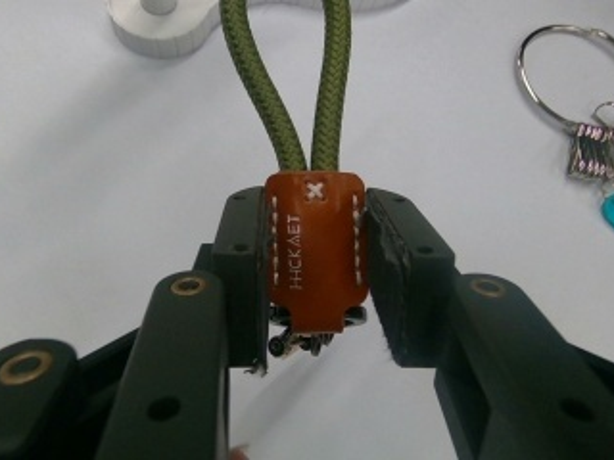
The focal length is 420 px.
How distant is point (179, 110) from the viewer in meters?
0.23

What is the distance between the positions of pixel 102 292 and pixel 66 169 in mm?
68

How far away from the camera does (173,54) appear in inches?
9.26

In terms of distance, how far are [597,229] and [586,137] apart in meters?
0.06

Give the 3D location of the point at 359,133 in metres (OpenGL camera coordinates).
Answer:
(0.031, 0.057, -0.245)

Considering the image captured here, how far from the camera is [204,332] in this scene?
6.3cm

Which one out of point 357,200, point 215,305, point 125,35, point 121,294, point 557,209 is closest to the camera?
point 215,305

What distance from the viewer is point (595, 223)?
25.6 centimetres

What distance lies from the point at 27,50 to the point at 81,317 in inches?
6.04

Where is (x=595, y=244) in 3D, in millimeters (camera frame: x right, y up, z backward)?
(171, -9, -252)

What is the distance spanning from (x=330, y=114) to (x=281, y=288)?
0.05 metres

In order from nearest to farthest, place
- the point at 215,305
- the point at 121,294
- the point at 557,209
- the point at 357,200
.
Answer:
the point at 215,305 < the point at 357,200 < the point at 121,294 < the point at 557,209

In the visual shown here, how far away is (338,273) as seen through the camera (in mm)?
106

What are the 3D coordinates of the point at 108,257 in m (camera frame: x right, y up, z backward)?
(-0.098, -0.014, -0.201)

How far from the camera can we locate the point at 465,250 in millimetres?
236

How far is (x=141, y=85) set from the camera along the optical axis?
0.23 m

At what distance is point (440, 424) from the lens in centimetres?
20.7

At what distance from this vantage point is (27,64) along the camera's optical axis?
0.22 m

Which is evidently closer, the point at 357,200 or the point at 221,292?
the point at 221,292

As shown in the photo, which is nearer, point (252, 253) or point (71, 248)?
point (252, 253)

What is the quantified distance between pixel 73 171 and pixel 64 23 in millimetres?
93

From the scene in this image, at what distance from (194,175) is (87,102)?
0.07 metres

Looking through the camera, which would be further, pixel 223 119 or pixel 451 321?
pixel 223 119
